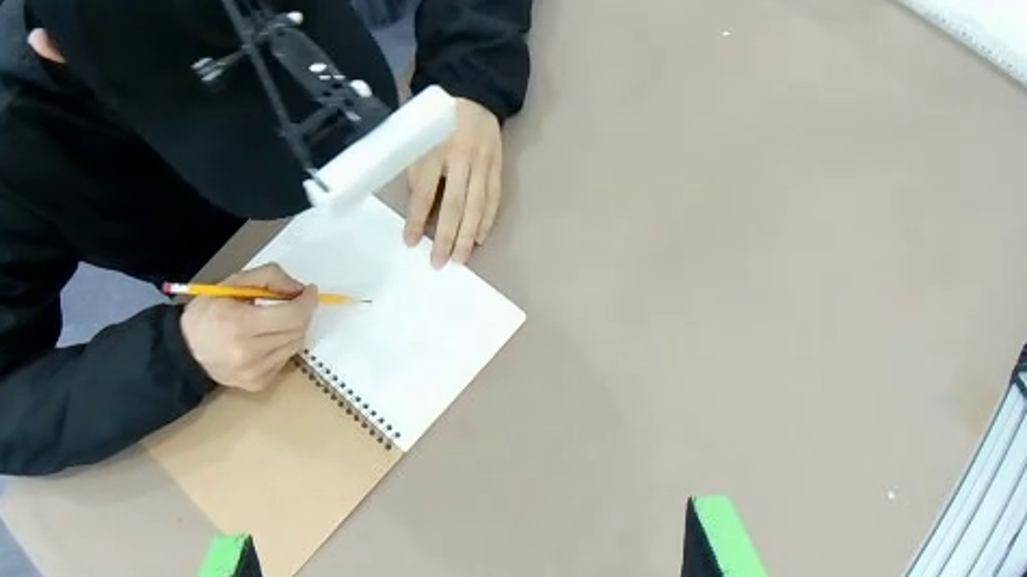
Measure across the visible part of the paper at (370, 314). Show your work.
Real span: about 12.0 cm
Edges: (322, 363), (429, 256)
Span in the image = sqrt((429 - 322)^2 + (363 - 256)^2) = 151 px
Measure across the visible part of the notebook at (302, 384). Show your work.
Real span: about 27.3 cm
Edges: (195, 500), (429, 248)
Span in the image = sqrt((429 - 195)^2 + (500 - 248)^2) = 344 px
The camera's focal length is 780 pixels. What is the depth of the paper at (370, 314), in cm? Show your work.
Depth = focal length * real span / span in the image = 780 * 12.0 / 151 = 62.0 cm
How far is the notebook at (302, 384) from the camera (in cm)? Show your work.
Depth = focal length * real span / span in the image = 780 * 27.3 / 344 = 61.9 cm
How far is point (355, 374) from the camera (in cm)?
59.6
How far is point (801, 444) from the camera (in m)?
0.518
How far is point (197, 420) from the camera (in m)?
0.607
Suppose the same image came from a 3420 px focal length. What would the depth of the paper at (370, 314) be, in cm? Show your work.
Depth = focal length * real span / span in the image = 3420 * 12.0 / 151 = 271.8 cm
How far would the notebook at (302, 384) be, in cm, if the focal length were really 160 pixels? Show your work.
Depth = focal length * real span / span in the image = 160 * 27.3 / 344 = 12.7 cm
